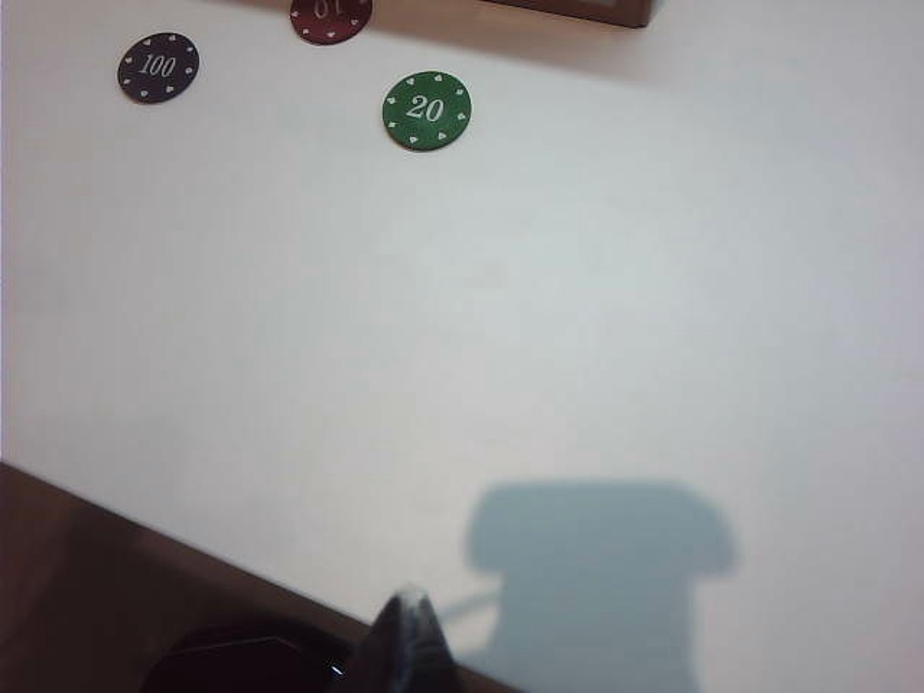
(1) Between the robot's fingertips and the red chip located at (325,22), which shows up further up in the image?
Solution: the red chip located at (325,22)
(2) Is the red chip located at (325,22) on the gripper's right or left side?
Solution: left
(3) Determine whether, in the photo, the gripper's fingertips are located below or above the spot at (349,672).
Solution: above
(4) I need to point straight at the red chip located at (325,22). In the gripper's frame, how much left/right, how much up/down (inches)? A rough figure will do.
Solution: left: 3 in; up: 2 in
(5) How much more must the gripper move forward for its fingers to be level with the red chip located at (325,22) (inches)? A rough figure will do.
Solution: 11 in
